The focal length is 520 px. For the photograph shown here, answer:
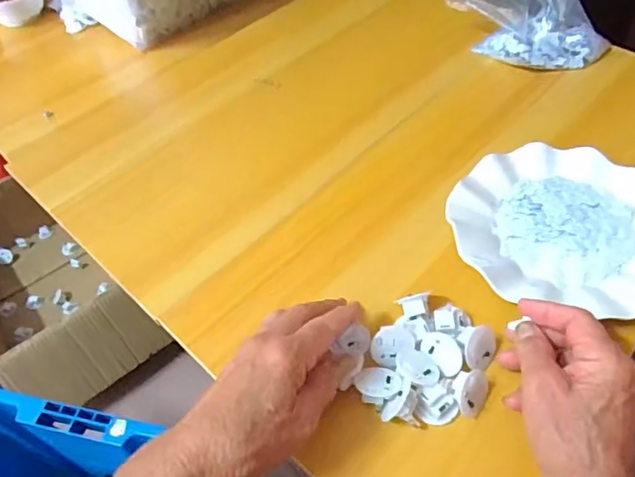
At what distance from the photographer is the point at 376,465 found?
0.345 m

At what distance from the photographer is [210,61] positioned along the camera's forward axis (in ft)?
2.207

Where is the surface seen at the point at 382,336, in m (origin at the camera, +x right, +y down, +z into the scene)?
(0.049, 0.073, 0.380)

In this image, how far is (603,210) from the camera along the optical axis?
444mm

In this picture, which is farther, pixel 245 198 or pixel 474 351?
pixel 245 198

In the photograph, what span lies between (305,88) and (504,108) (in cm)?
23.3

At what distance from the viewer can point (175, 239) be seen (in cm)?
49.4

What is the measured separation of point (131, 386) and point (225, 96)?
0.604 m

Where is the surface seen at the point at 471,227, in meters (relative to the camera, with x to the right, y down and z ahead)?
(0.136, -0.010, 0.448)

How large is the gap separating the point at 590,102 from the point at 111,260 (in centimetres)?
52.1

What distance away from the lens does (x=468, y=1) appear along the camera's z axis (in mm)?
613

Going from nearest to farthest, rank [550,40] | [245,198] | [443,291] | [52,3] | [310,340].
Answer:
[310,340]
[443,291]
[245,198]
[550,40]
[52,3]

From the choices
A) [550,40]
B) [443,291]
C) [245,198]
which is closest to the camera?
[443,291]

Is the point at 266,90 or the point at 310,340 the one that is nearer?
the point at 310,340

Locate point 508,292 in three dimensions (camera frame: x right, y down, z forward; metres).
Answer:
(0.149, 0.042, 0.396)

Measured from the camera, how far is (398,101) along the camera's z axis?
596 millimetres

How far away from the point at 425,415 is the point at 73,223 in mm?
377

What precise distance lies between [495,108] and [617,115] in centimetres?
12.5

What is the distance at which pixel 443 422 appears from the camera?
1.155ft

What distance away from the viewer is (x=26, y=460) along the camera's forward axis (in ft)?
2.632

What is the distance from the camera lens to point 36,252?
3.968 feet

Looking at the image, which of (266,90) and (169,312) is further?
(266,90)

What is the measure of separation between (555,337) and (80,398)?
840mm
